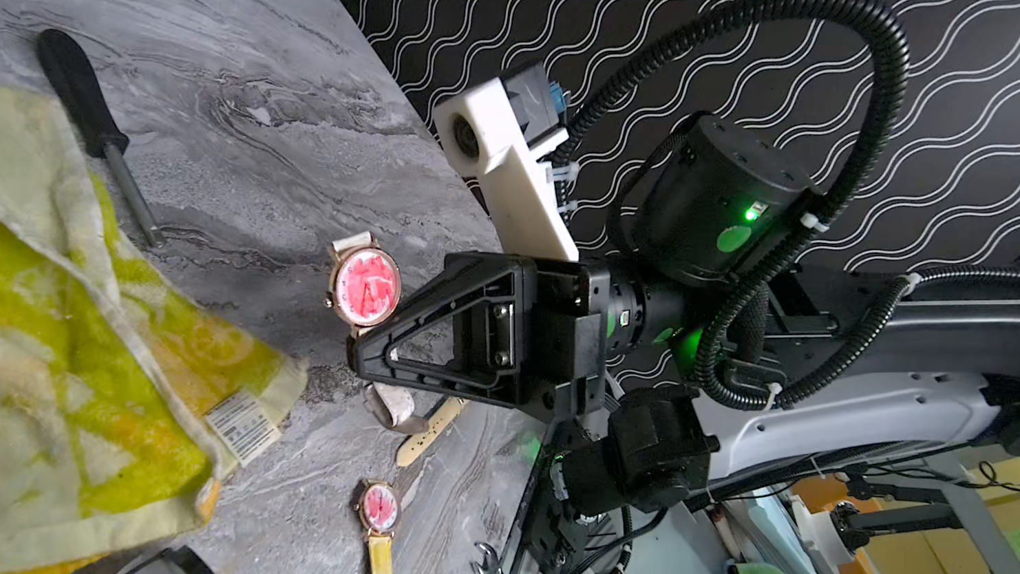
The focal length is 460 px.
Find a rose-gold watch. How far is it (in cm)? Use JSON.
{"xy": [367, 288], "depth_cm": 18.7}
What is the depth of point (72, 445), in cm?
19.3
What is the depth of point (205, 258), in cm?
30.6
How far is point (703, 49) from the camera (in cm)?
54.9
